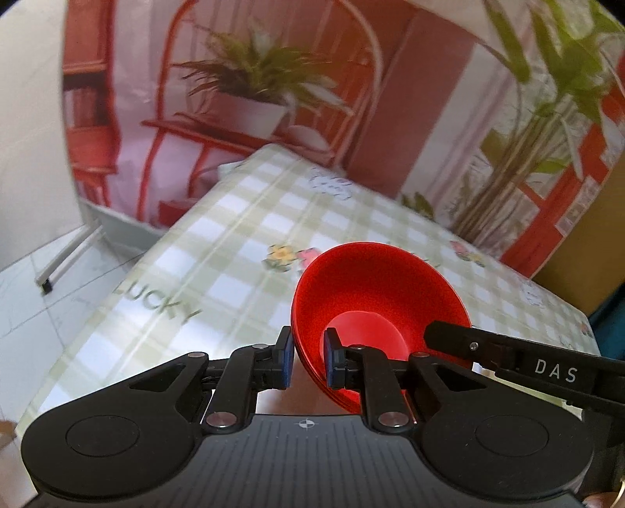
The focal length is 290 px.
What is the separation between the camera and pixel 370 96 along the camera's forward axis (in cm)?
43.8

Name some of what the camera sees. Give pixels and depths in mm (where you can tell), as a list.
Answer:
- printed backdrop (274,98): 478 mm
- tiled floor (35,297)
- red bowl (375,289): 211 mm
- checked tablecloth (242,250): 324 mm

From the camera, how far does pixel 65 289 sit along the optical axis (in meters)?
0.695

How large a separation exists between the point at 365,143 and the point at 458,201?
0.732 ft

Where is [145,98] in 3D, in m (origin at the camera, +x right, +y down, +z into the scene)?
(-0.346, -0.354, 0.484)

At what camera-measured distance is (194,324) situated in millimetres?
246

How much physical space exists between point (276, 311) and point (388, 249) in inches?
5.29

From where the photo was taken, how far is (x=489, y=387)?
6.5 cm

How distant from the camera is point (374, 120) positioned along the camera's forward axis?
47.3 centimetres

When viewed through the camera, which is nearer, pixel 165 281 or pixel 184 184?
pixel 165 281

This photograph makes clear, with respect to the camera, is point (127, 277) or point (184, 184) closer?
point (127, 277)

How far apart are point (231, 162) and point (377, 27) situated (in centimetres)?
40.2

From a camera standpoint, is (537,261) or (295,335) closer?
(295,335)

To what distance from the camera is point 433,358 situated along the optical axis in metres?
0.091

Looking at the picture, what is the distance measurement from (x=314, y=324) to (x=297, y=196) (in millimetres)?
281

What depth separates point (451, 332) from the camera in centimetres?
16.3

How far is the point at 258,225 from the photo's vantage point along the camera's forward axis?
362 millimetres

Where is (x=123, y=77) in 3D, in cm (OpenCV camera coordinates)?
(-39.4, -39.8, 43.6)
